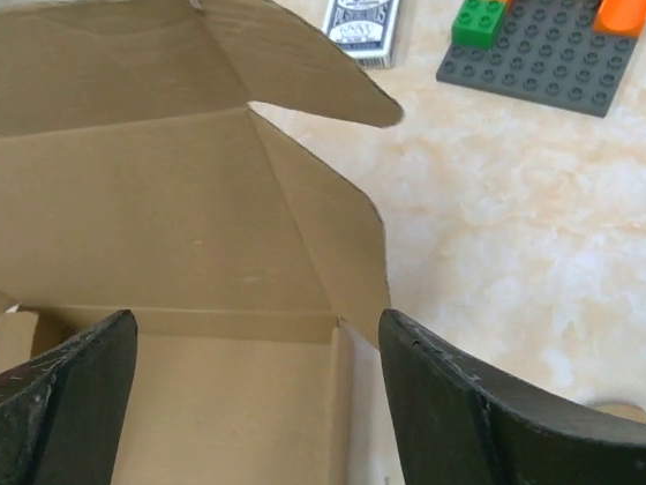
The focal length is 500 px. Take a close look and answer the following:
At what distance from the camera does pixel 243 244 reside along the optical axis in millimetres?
249

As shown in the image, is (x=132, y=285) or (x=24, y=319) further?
(x=24, y=319)

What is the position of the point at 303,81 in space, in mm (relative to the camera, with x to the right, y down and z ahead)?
(-6, -48, 150)

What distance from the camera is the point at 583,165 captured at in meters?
0.38

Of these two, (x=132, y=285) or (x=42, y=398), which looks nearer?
(x=42, y=398)

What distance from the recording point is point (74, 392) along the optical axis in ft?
0.30

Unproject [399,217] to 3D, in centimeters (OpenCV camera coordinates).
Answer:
(5.8, -1.9, 39.7)

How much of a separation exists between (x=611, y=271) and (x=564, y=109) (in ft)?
0.42

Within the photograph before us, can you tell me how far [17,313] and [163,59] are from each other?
1.044 feet

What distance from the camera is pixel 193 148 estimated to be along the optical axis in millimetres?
186

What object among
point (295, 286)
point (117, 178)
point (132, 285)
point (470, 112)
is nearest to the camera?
point (117, 178)

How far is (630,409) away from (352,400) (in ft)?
0.55

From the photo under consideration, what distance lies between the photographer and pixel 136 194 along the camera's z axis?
21.8 centimetres

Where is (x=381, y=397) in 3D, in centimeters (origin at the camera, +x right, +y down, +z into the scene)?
(4.0, 10.8, 35.2)

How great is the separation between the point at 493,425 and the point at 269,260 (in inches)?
7.55

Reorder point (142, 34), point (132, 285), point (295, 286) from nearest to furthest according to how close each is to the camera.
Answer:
point (142, 34), point (295, 286), point (132, 285)

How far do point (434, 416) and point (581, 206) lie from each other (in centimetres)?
31.3

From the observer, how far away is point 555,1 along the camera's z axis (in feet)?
1.38

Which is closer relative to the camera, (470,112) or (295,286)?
(295,286)

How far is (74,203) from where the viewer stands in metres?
0.23

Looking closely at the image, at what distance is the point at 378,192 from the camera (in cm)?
40.8

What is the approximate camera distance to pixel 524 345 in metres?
0.34

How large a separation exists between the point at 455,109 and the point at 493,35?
62 mm
